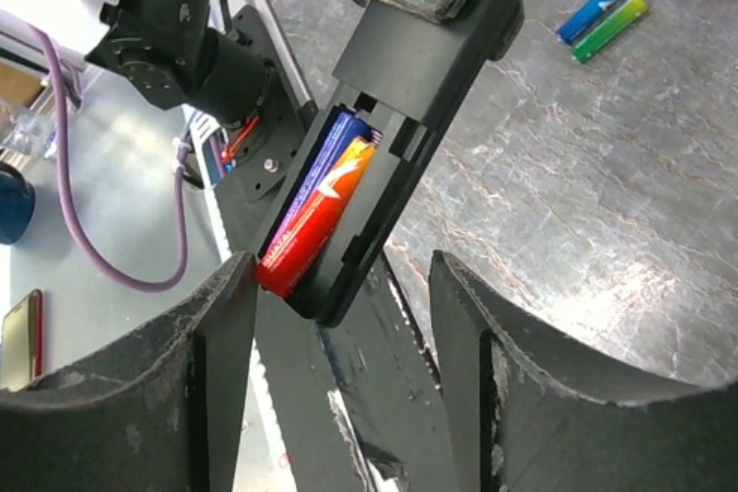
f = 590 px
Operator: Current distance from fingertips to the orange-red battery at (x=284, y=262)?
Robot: 1.6 cm
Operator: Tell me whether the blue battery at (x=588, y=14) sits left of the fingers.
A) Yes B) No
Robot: B
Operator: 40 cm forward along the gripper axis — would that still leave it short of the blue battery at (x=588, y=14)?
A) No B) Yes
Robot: A
